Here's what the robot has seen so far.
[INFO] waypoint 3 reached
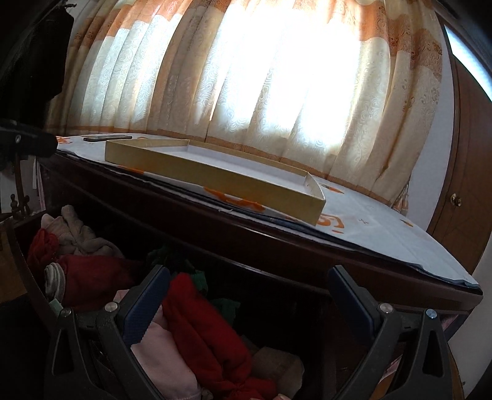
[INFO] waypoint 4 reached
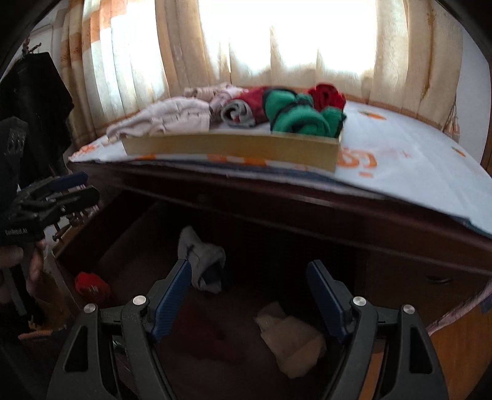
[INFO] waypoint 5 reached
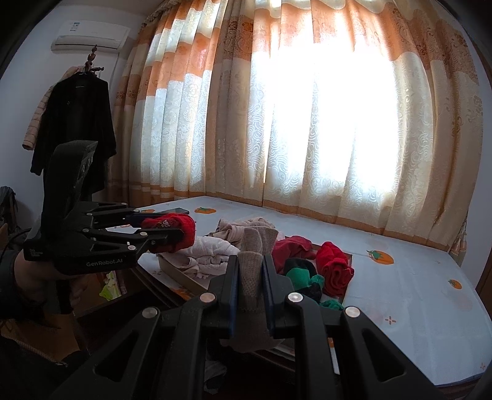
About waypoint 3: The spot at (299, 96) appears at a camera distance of 60.7 centimeters.
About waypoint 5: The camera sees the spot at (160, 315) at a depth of 6.2 centimeters.
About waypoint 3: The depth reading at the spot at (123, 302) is 6.5 centimeters.
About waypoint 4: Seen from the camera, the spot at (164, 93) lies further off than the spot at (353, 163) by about 55.1 centimeters.
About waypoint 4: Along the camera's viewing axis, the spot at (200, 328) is 20.7 centimeters out.
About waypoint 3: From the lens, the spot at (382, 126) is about 59.8 centimeters away.
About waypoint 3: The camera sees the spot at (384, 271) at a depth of 13.3 centimeters.
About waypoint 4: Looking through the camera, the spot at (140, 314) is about 6.0 centimeters away.
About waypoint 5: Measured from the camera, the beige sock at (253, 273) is 10.0 centimeters away.
